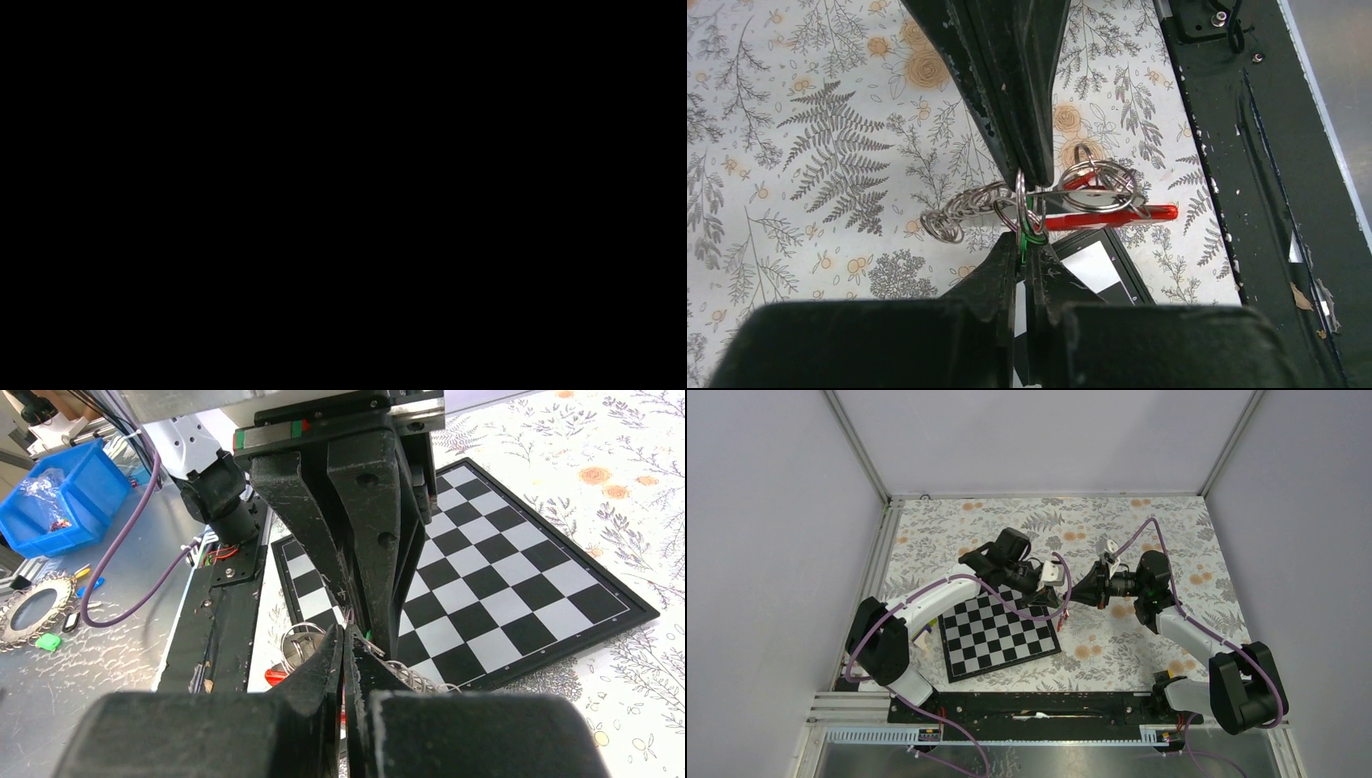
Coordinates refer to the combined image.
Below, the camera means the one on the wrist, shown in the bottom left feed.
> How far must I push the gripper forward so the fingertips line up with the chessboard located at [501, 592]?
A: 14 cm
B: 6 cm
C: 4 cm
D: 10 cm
A
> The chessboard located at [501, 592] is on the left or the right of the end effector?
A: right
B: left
A
